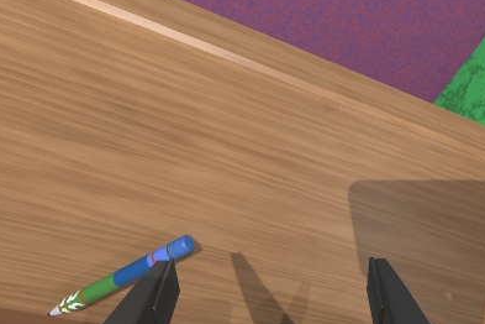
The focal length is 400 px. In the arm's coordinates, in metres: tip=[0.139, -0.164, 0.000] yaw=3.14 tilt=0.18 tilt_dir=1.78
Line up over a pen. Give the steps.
Pen: at (124, 276)
Going straight down, the gripper lands at: (272, 192)
Error right in the picture ≈ -0.073 m
Error up in the picture ≈ -0.045 m
Picture right, in the arm's axes = (cos(yaw), sin(yaw)) = (cos(3.14), sin(3.14)) = (-1.000, 0.002)
Picture up, in the arm's axes = (-sin(yaw), cos(yaw)) = (-0.002, -1.000)
Move = error right × picture right + error up × picture up = -0.073 × (-1.000, 0.002) + (-0.045) × (-0.002, -1.000) = (0.073, 0.045) m
Goal = tip + move = (0.139, -0.164) + (0.073, 0.045) = (0.212, -0.119) m
Length of the move = √(0.073² + 0.045²) = 0.086 m
Already lined up (within 0.02 m)? 0.086 ≥ 0.02, so no
